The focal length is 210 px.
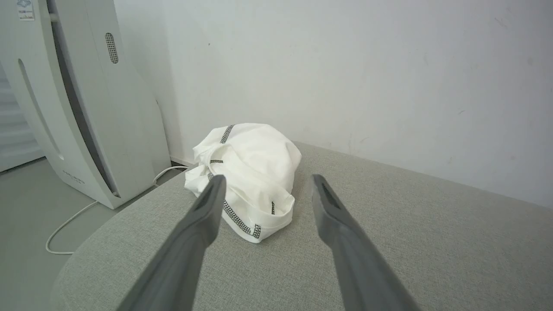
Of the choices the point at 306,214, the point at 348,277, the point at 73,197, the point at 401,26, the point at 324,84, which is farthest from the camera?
the point at 73,197

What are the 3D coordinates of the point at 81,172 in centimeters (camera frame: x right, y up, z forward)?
(-68.3, -7.9, 73.8)

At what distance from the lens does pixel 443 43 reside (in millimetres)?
469

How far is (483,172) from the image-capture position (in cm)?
53.4

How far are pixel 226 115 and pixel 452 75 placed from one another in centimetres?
69.2

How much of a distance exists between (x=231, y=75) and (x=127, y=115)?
38.6 centimetres

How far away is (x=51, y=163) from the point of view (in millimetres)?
866

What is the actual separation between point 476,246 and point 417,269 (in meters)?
0.10

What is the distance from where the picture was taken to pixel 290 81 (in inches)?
25.94

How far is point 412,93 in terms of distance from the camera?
1.756 ft

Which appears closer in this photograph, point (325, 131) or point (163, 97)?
point (325, 131)

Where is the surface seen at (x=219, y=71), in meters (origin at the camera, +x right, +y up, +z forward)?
(-0.194, 0.278, 0.750)

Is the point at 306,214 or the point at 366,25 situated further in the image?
the point at 366,25

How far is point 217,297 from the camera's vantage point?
20.8cm

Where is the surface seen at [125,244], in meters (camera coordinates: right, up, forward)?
(-0.188, -0.119, 0.267)

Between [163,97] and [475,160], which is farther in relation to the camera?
[163,97]

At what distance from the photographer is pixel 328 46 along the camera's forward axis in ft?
1.88

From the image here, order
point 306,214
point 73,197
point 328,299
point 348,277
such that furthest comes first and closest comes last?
point 73,197
point 306,214
point 328,299
point 348,277

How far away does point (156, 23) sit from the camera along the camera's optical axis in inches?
30.67

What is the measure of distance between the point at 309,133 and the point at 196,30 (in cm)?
52.3

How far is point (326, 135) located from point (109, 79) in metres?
0.69

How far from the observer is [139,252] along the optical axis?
0.835 ft

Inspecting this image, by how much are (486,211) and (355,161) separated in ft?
0.74
